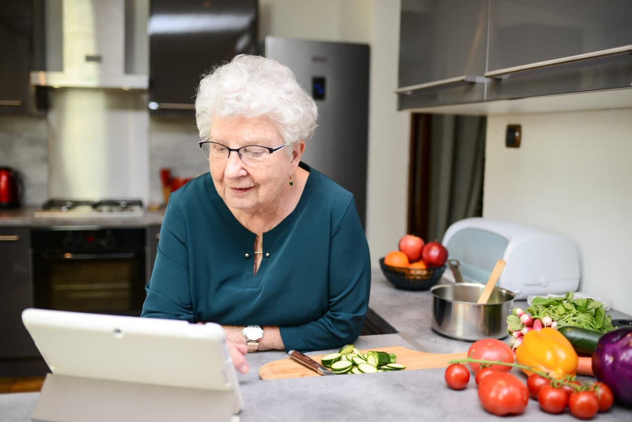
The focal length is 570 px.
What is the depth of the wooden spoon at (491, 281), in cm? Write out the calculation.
Opposite edges: (503, 259), (480, 304)
True size across the view ≈ 13.0 cm
Size in pixels = √((503 - 480)² + (304 - 259)²) = 51 px
Depth = focal length · true size / size in pixels = 570 · 13.0 / 51 = 145.3 cm
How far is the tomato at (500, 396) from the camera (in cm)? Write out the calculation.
Opposite edges: (477, 394), (528, 394)
True size across the view ≈ 8.2 cm
Size in pixels = 528 - 477 = 51 px
Depth = focal length · true size / size in pixels = 570 · 8.2 / 51 = 91.6 cm
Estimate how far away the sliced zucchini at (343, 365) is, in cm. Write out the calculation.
Opposite edges: (331, 367), (352, 365)
True size across the view ≈ 4.8 cm
Size in pixels = √((352 - 331)² + (367 - 365)²) = 21 px
Depth = focal length · true size / size in pixels = 570 · 4.8 / 21 = 130.3 cm
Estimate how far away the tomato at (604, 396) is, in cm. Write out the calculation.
Opposite edges: (598, 381), (606, 411)
True size across the view ≈ 5.1 cm
Size in pixels = √((606 - 598)² + (411 - 381)²) = 31 px
Depth = focal length · true size / size in pixels = 570 · 5.1 / 31 = 93.8 cm
